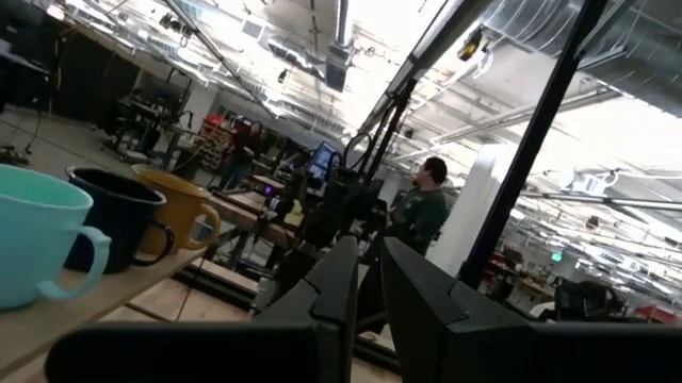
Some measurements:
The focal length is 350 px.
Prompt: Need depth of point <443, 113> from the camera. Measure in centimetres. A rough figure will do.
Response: 504 centimetres, roughly.

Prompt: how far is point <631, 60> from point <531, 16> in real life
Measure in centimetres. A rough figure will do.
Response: It's about 75 centimetres.

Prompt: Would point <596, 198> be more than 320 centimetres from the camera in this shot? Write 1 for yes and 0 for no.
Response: 1

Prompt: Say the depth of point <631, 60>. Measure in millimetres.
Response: It's about 2297 millimetres away.

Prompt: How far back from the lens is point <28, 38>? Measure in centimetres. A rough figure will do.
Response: Maybe 319 centimetres.

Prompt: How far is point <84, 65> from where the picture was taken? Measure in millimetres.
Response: The camera is 4550 millimetres from point <84, 65>.

